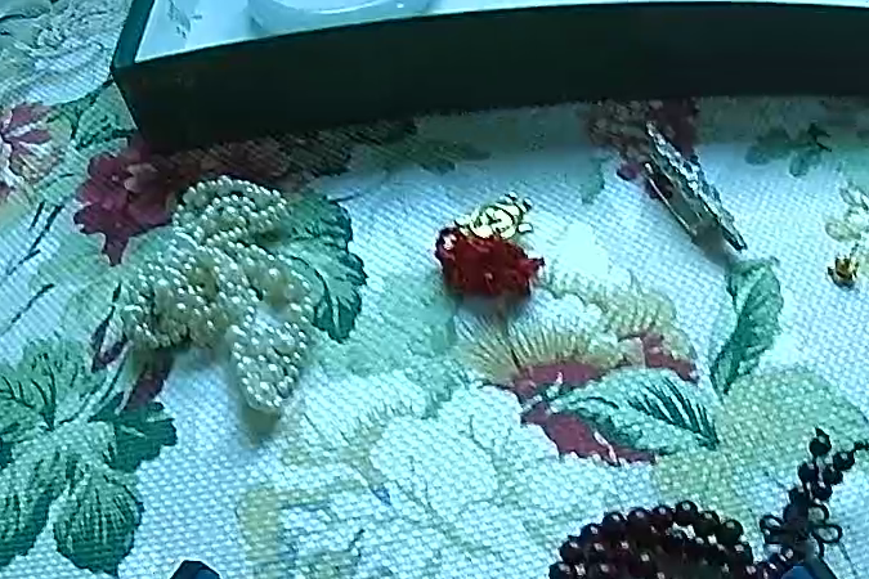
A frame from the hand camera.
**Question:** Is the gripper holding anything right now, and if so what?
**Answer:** no, nothing

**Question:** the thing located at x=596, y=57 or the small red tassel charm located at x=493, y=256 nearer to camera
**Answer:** the small red tassel charm

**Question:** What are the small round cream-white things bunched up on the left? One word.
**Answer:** beads

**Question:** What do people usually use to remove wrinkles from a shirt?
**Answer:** a hot iron

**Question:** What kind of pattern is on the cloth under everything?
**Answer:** flowers and leaves

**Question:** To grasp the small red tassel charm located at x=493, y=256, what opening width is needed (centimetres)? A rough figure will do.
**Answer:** 2 cm

